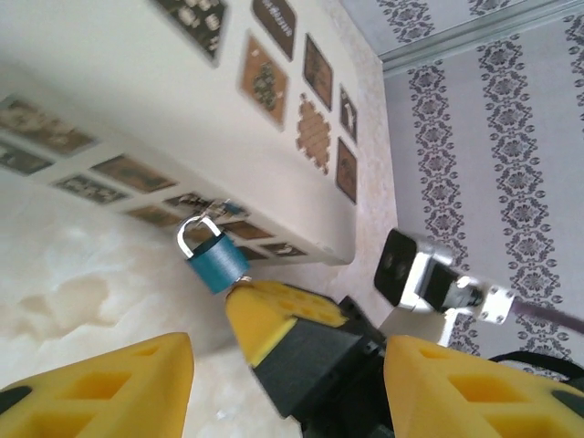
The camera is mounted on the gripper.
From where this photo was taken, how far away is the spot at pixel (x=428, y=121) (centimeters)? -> It's 73.2 centimeters away.
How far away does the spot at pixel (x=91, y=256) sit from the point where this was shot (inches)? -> The depth is 7.1 inches.
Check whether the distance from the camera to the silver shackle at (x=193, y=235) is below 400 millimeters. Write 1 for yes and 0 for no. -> 1
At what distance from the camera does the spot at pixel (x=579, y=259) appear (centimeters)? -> It's 58.0 centimeters away.
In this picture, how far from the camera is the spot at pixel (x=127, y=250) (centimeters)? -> I'd say 19.8 centimeters.
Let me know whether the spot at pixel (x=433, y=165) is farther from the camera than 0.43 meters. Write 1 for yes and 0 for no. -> 1
